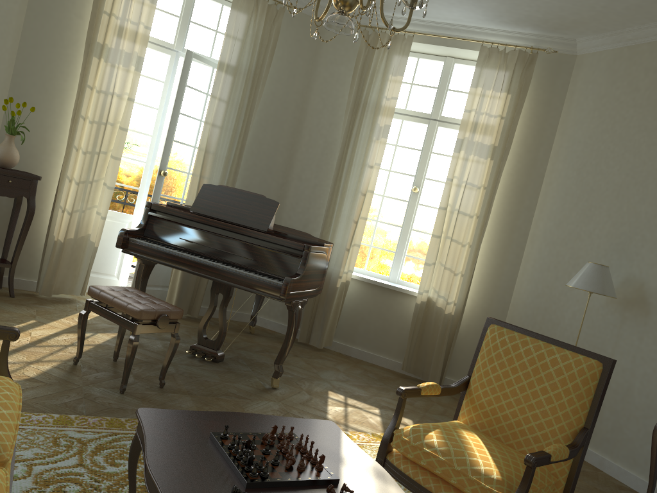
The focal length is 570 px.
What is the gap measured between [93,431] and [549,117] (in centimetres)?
481

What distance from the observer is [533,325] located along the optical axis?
5321 millimetres

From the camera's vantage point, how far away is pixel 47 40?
525cm

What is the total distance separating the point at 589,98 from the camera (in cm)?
527

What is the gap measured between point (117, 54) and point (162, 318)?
300 cm

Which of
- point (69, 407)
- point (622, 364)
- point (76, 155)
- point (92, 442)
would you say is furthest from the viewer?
point (76, 155)

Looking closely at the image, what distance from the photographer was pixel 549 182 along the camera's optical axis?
549cm

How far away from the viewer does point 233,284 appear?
13.8 ft

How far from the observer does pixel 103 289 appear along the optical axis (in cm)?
381

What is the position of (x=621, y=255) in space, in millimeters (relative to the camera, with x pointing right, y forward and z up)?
(2401, 4664, -76)

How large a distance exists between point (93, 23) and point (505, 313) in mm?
4782

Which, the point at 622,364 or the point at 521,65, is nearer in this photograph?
the point at 622,364

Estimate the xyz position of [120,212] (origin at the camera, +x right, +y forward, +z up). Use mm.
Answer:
(-2203, 6039, 358)

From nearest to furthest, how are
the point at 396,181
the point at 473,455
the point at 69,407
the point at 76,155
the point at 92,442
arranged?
the point at 473,455, the point at 92,442, the point at 69,407, the point at 76,155, the point at 396,181

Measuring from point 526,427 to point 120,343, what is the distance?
9.30 ft

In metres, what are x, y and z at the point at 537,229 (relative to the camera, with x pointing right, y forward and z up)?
(2.03, 5.50, 0.16)

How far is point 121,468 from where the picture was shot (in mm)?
2687

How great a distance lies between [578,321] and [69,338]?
4181 millimetres

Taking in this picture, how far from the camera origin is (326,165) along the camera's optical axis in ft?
20.6

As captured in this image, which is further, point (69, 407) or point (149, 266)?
point (149, 266)

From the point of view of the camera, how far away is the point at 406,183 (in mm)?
6317

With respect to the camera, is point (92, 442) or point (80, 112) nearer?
point (92, 442)

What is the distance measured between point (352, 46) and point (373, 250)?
2249mm
